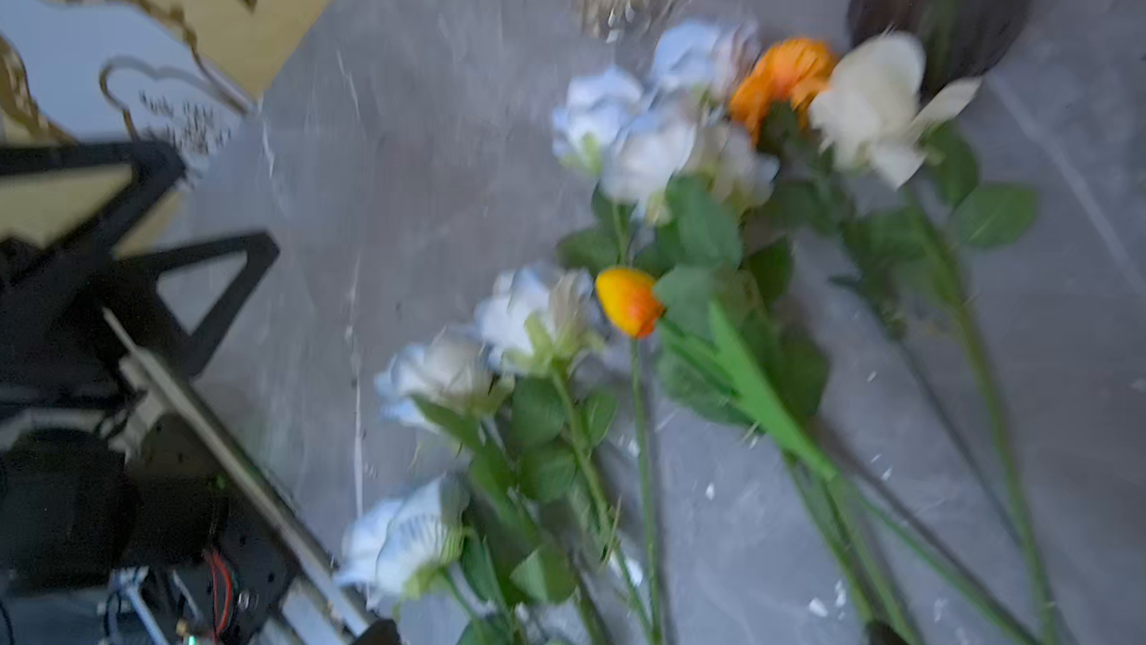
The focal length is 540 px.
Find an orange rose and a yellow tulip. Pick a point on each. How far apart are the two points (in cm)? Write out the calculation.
Orange rose: at (797, 64), depth ≈ 32.4 cm
Yellow tulip: at (627, 296), depth ≈ 33.0 cm
Gap across the image ≈ 16.5 cm
Depth gap = 33.0 − 32.4 = 0.6 cm
Total distance = √(gap across the image² + depth gap²) = √(16.5² + 0.6²) = 16.5 cm
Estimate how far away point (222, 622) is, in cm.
37.6
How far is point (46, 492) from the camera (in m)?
0.299
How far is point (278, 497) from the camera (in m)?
0.415
